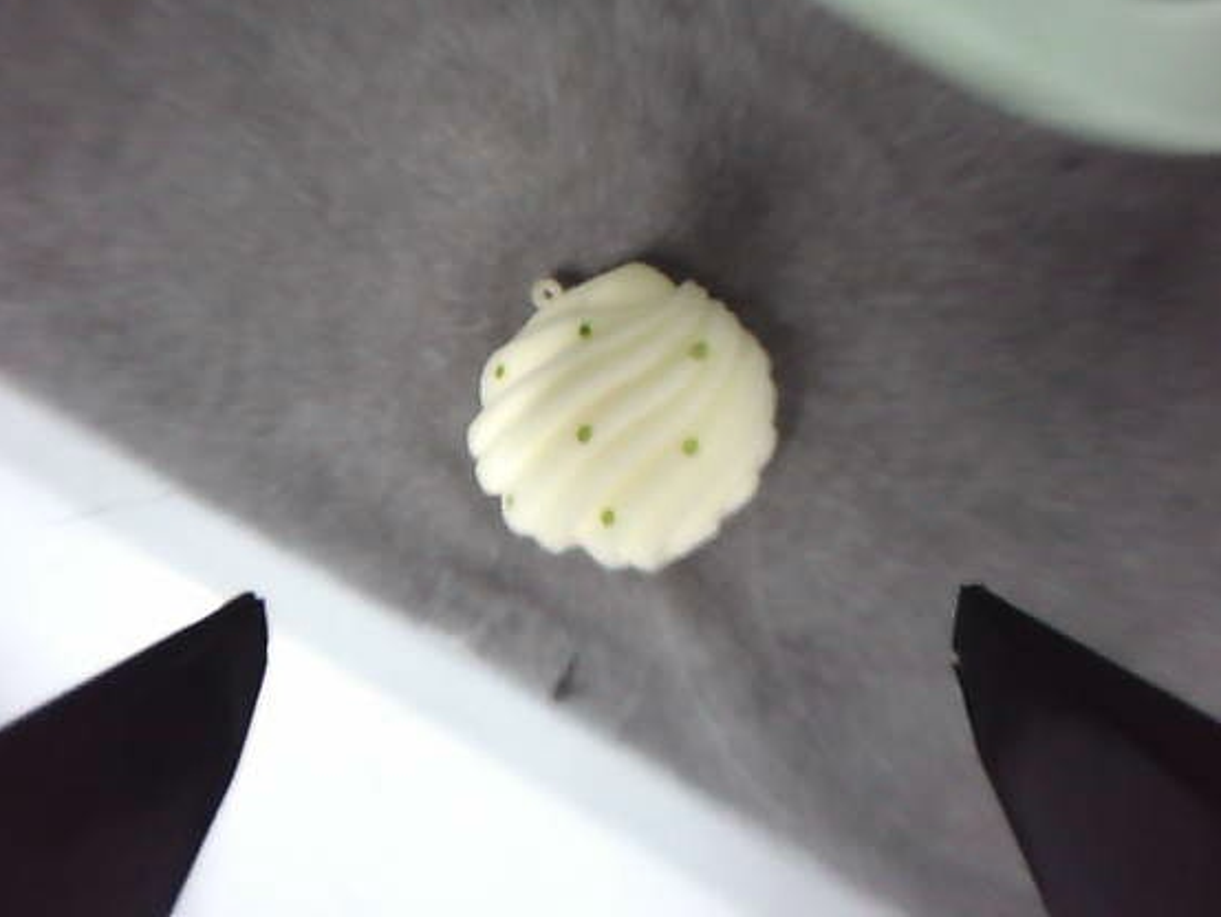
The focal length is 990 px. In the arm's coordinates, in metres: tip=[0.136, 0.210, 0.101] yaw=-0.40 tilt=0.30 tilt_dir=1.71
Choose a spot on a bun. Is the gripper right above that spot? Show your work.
Bun: pixel (627, 411)
Where the gripper would land: (660, 521)
Error right in the picture ≈ -0.006 m
Error up in the picture ≈ 0.019 m
Picture right, in the arm's axes = (cos(yaw), sin(yaw)) = (cos(-0.40), sin(-0.40)) = (0.921, -0.389)
Picture up, in the arm's axes = (-sin(yaw), cos(yaw)) = (0.389, 0.921)
Move = error right × picture right + error up × picture up = -0.006 × (0.921, -0.389) + 0.019 × (0.389, 0.921) = (0.002, 0.020) m
Goal = tip + move = (0.136, 0.210) + (0.002, 0.020) = (0.138, 0.230) m
Length of the move = √(0.002² + 0.020²) = 0.02010 m
Lined up (within 0.02 m)? 0.02010 ≥ 0.02, so no
